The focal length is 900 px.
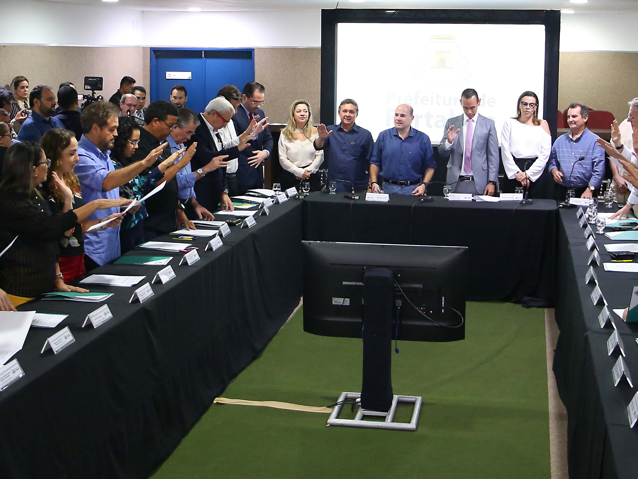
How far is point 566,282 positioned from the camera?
15.8 ft

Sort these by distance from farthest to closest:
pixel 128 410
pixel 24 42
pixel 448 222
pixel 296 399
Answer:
pixel 24 42
pixel 448 222
pixel 296 399
pixel 128 410

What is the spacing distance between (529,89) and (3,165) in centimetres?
622

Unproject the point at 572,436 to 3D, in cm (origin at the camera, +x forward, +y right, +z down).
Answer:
(343, 96, 75)

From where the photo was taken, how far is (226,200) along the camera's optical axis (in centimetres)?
594

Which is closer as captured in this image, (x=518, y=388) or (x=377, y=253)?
(x=377, y=253)

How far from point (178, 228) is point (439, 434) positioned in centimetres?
207

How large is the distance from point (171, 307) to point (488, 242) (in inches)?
120

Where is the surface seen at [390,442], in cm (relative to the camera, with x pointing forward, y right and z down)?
(395, 31, 88)

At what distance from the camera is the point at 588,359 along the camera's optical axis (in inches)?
120

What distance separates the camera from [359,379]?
186 inches

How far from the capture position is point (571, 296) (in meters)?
4.24

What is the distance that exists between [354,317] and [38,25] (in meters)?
8.11

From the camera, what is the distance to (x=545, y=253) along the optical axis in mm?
6166

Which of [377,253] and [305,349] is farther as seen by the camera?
[305,349]

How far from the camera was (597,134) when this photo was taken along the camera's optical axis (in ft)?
33.4

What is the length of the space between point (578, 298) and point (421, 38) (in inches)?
210

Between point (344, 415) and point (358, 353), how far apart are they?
3.00ft

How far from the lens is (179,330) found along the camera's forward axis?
3926 millimetres

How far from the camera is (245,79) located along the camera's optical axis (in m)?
13.1

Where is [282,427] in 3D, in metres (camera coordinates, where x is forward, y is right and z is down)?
(4.12, -0.16, 0.84)

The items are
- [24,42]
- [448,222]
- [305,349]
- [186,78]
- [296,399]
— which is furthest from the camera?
[186,78]

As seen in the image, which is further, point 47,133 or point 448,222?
point 448,222
